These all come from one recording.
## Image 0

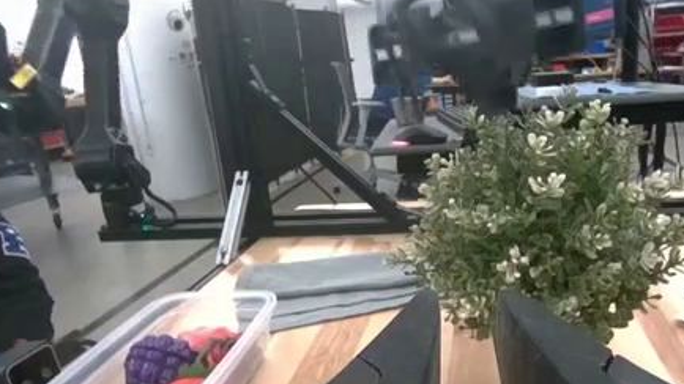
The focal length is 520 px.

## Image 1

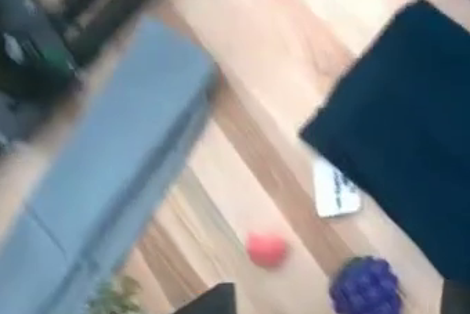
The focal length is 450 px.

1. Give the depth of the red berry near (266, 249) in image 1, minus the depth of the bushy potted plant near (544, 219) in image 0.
6.4 cm
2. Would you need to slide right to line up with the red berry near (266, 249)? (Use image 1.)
No
